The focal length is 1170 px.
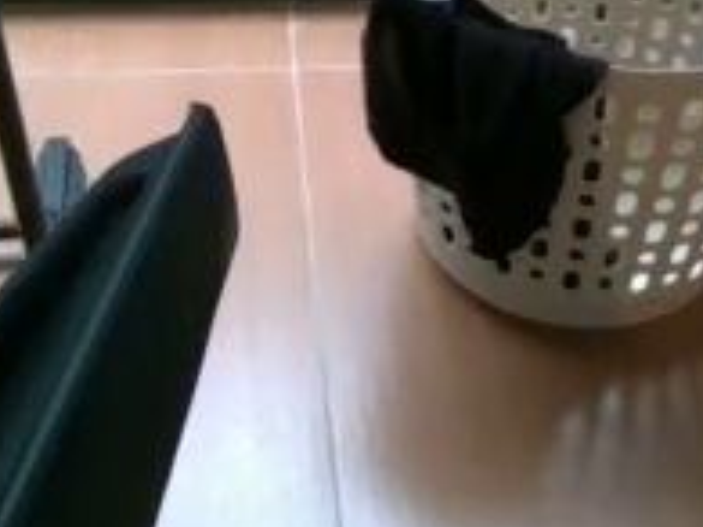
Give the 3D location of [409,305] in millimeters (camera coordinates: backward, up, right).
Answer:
(-1061, -37, 57)

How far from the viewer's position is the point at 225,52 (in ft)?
4.348

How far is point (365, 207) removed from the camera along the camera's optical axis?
1.154 meters

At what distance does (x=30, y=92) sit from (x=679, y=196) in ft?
2.291

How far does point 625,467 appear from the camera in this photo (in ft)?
3.086

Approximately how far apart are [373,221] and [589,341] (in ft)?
0.799

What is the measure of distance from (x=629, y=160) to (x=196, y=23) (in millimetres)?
654

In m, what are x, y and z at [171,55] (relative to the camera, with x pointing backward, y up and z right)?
(-1.316, 0.227, -0.188)

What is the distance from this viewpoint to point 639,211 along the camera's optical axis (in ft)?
2.990

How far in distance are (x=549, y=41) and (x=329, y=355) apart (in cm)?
34.3

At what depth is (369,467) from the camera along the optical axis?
3.076ft

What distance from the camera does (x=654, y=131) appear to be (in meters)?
0.846

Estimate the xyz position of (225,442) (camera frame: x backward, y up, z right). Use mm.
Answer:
(-954, -140, -92)

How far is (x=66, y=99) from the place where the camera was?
4.123ft

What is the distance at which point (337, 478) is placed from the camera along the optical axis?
0.932 metres

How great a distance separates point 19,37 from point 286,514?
26.68 inches

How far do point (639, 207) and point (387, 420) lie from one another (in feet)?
0.890

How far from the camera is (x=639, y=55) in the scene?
117.2 centimetres
